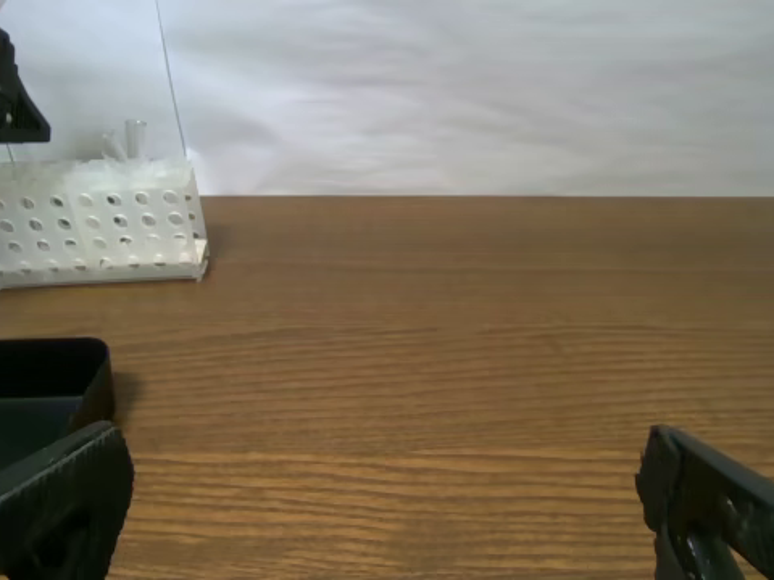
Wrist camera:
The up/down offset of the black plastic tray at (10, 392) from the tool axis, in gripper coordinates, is 0.141 m down.
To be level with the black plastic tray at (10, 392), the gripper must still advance 0.189 m.
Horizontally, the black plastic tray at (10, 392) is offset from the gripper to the left.
